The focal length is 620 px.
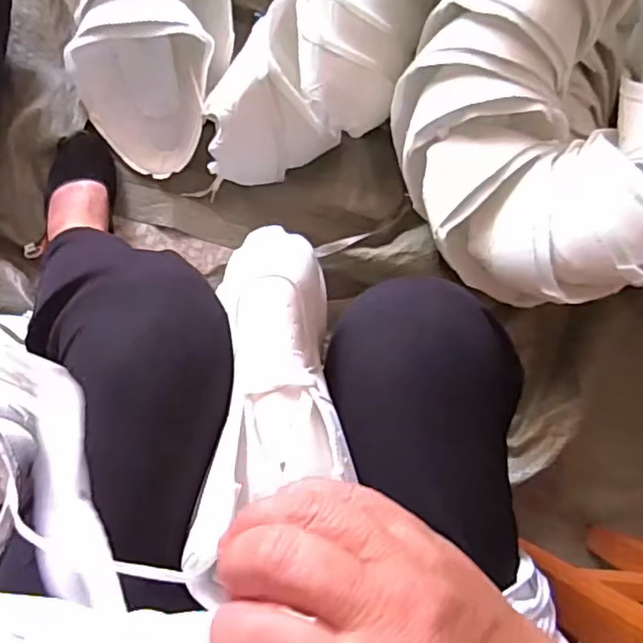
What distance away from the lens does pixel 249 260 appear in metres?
0.394

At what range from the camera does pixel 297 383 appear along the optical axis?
37.0 centimetres

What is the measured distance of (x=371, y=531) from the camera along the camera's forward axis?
0.696 ft

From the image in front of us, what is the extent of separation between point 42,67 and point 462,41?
55.1cm

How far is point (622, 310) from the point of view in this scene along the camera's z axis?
33.48 inches

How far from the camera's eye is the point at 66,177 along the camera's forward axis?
0.805 meters

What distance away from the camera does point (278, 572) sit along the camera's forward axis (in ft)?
0.626

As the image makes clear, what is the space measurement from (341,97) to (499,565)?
22.98 inches

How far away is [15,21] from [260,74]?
385 mm

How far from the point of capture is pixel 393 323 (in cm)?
40.0

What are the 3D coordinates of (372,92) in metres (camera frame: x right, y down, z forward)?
(0.055, -0.286, 0.786)

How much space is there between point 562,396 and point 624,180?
306 mm

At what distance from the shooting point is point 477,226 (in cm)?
74.3

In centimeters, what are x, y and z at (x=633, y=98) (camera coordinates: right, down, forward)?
(33.3, -24.5, 72.7)

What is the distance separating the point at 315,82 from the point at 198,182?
0.202 metres

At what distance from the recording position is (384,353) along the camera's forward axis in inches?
15.53

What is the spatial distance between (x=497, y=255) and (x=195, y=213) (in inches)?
15.59

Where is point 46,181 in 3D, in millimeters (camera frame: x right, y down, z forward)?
(-376, -188, 795)
